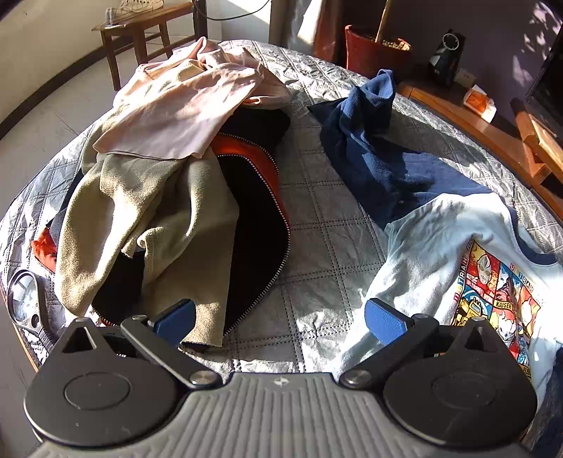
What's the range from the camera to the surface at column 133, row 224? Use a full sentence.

The surface at column 133, row 224 has a depth from the camera of 16.5 cm.

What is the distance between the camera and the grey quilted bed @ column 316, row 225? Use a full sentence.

The grey quilted bed @ column 316, row 225 sits 25.1 cm from the camera.

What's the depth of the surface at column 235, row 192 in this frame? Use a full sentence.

The range from the camera to the surface at column 235, row 192 is 21.6 cm.

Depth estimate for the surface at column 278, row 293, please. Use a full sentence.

The camera sees the surface at column 278, row 293 at a depth of 21.6 cm.

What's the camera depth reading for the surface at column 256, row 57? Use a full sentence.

Seen from the camera, the surface at column 256, row 57 lies at a depth of 40.8 cm.

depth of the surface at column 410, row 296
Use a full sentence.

In this image, the depth of the surface at column 410, row 296 is roughly 22.2 cm.

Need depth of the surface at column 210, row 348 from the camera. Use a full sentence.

Seen from the camera, the surface at column 210, row 348 lies at a depth of 19.0 cm.

